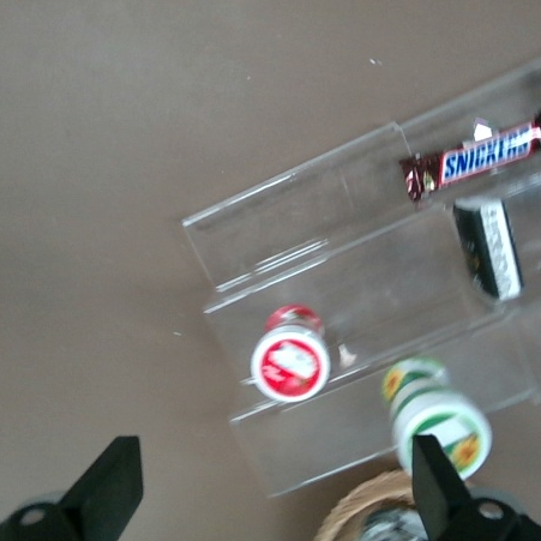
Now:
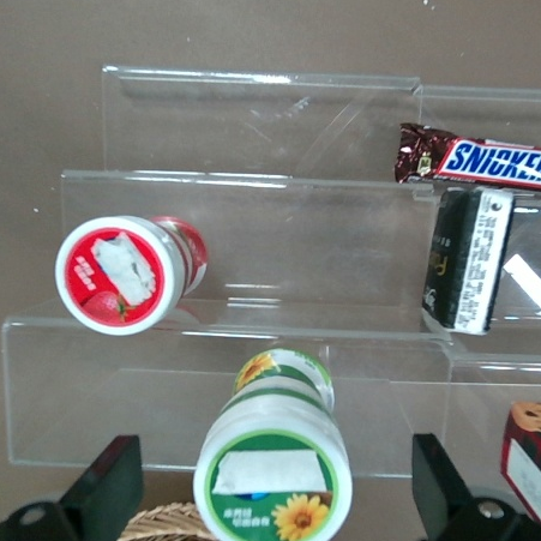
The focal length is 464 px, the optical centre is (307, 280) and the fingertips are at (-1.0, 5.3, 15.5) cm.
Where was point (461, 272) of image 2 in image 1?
[490, 265]
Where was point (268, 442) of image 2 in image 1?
[429, 423]
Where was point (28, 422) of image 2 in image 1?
[270, 471]
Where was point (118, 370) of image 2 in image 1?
[309, 416]
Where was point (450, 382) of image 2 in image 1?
[515, 330]
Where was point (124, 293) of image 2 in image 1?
[300, 374]
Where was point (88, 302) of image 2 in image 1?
[281, 388]
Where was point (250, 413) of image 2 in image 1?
[412, 413]
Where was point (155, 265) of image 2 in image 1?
[310, 350]
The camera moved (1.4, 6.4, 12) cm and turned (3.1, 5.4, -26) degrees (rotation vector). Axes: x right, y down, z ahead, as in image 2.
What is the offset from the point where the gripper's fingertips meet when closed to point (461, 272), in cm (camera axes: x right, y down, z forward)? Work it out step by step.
In image 1: (490, 265)
Lens distortion: small
Without the rotation = (490, 265) rotated by (-3.1, -5.4, 26) degrees = (426, 359)
Parallax in y = 359 − 272 = 87 px
Pixels from centre = 359 − 280 = 79 px
Depth = (focal length × move down − pixels from centre × move ahead) ÷ parallax = (464 × 6.4 − 79 × 12) ÷ 87 = (2969.6 − 948) ÷ 87 = 2021.6 ÷ 87 = 23.2 cm
Right of the camera = (x − centre x) × depth ÷ focal length = (461 − 307) × 23.2 ÷ 464 = 7.7 cm
Down from the camera = (y − centre y) × depth ÷ focal length = (272 − 280) × 23.2 ÷ 464 = -0.4 cm
From the fingertips = (right, down, depth) − fingertips = (7.7, -0.4, 23.2) − (-1.0, 5.3, 15.5) = (8.7, -5.7, 7.7) cm
Would closing now pinch that exact spot? no
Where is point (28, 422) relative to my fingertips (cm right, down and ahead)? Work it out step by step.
In image 1: (270, 471)
Lens distortion: small
Without the rotation = (270, 471) rotated by (-3.1, -5.4, 26) degrees = (136, 457)
Parallax in x = 136 − 28 = 108 px
Pixels from centre = 136 − 307 = -171 px
Depth = (focal length × move right − pixels from centre × move ahead) ÷ parallax = (464 × 1.4 − (-171) × 12) ÷ 108 = (649.6 − (-2052)) ÷ 108 = 2701.6 ÷ 108 = 25.0 cm
Right of the camera ≈ -15.3 cm
Down from the camera ≈ 7.8 cm
From the fingertips = (right, down, depth) − fingertips = (-15.3, 7.8, 25.0) − (-1.0, 5.3, 15.5) = (-14.3, 2.5, 9.5) cm
Would closing now pinch that exact spot? no
